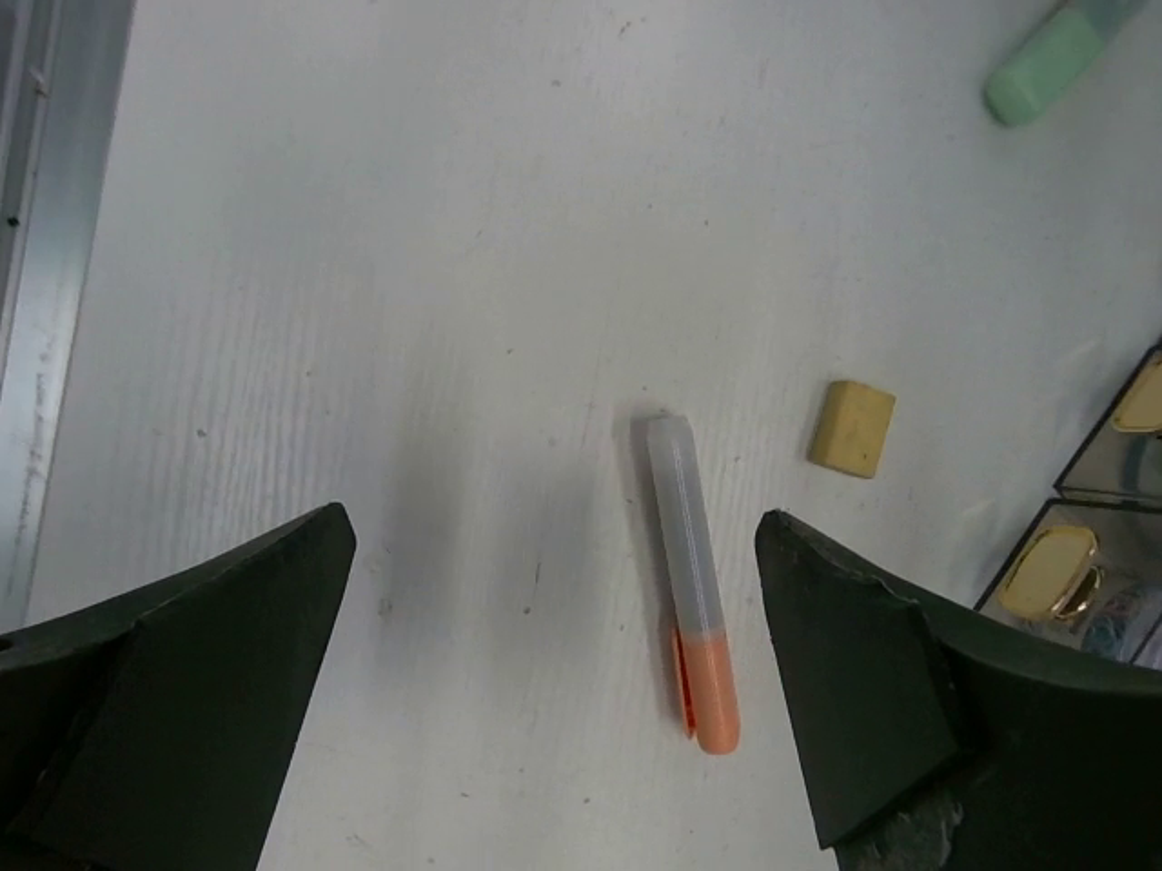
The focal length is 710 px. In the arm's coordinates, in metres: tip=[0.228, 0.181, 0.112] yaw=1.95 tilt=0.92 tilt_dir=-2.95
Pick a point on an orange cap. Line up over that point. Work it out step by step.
Orange cap: pixel (714, 692)
Spot straight below the gripper: (495, 495)
Error right in the picture ≈ 0.073 m
Error up in the picture ≈ -0.067 m
Picture right, in the arm's axes = (cos(yaw), sin(yaw)) = (cos(1.95), sin(1.95)) = (-0.370, 0.929)
Picture up, in the arm's axes = (-sin(yaw), cos(yaw)) = (-0.929, -0.370)
Move = error right × picture right + error up × picture up = 0.073 × (-0.370, 0.929) + (-0.067) × (-0.929, -0.370) = (0.035, 0.093) m
Target = tip + move = (0.228, 0.181) + (0.035, 0.093) = (0.263, 0.274) m
Length of the move = √(0.035² + 0.093²) = 0.099 m
Lined up to begin with (within 0.02 m)? 0.099 ≥ 0.02, so no
